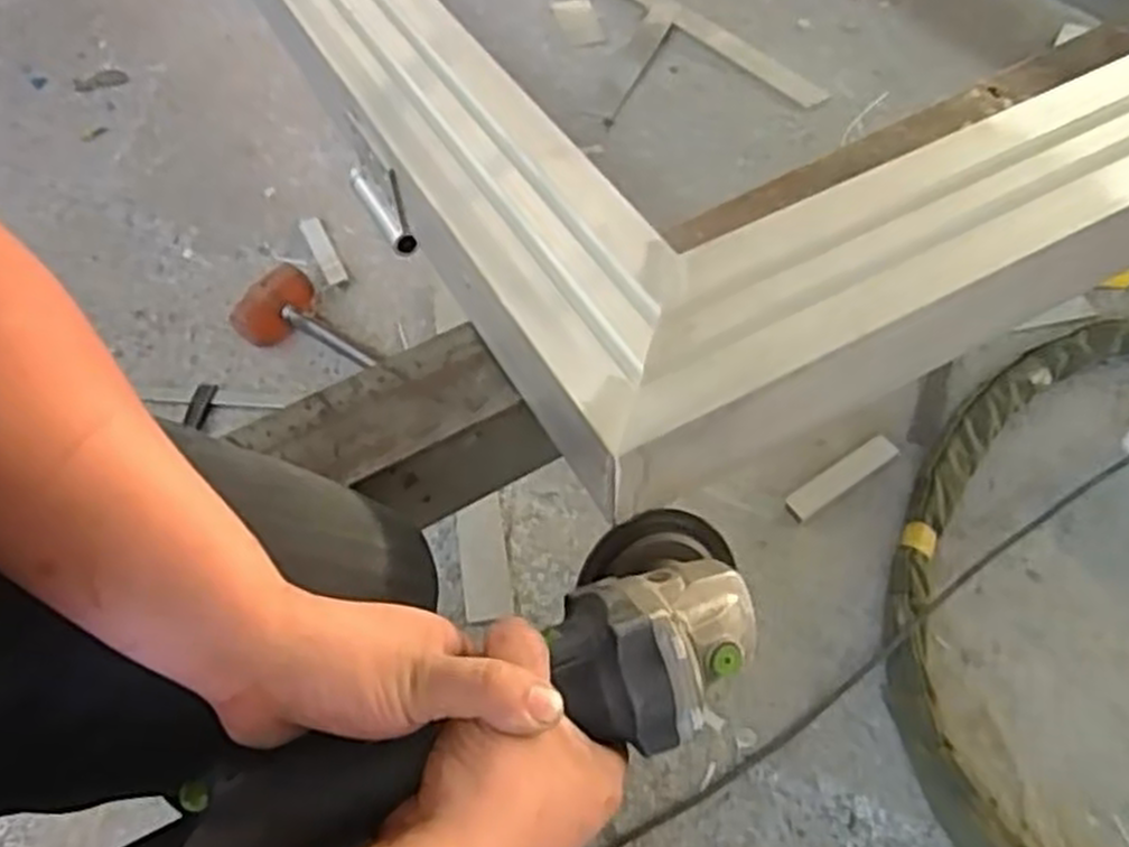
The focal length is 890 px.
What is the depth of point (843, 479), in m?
0.969
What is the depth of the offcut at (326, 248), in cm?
125.0
